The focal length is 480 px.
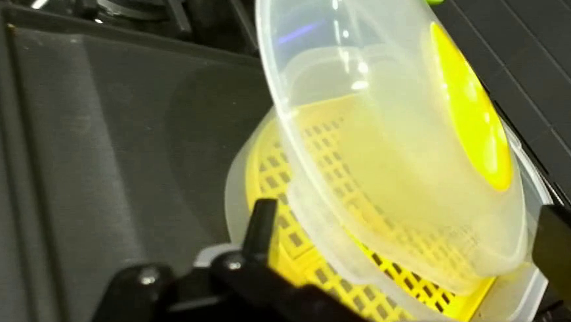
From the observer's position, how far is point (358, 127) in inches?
8.19

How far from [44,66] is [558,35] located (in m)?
0.53

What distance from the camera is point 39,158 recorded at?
22.1 centimetres

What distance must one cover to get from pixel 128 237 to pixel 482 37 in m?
0.54

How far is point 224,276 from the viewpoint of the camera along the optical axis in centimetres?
11.0

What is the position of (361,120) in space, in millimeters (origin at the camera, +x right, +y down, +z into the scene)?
(33, -18, 208)

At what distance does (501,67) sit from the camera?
0.58 metres

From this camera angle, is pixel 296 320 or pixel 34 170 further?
pixel 34 170

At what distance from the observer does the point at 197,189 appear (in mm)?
261

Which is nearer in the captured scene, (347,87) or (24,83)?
(347,87)

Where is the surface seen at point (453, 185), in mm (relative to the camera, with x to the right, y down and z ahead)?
(77, 11, 214)

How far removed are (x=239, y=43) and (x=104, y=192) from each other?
191 millimetres

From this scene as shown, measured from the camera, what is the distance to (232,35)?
0.38m

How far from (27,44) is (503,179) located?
0.825 ft

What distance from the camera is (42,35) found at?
26.5cm

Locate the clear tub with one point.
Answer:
(239, 198)

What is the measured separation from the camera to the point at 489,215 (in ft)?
0.74

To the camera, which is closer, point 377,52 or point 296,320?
point 296,320
